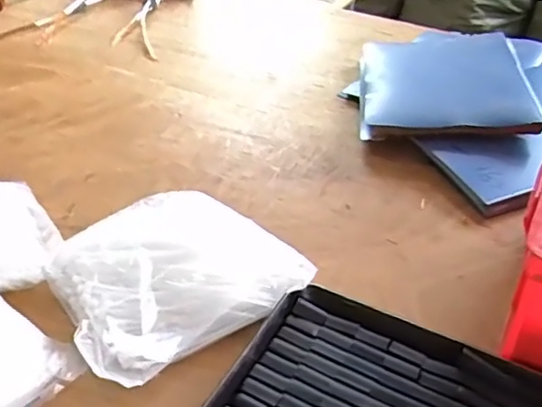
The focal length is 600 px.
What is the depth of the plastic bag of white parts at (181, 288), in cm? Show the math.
Endpoints: (86, 363), (294, 248)
Physical size ≈ 22.3 cm
Size in pixels = √((294 − 86)² + (363 − 248)²) = 238 px
Depth = focal length × physical size ÷ size in pixels = 600 × 22.3 ÷ 238 = 56.2 cm
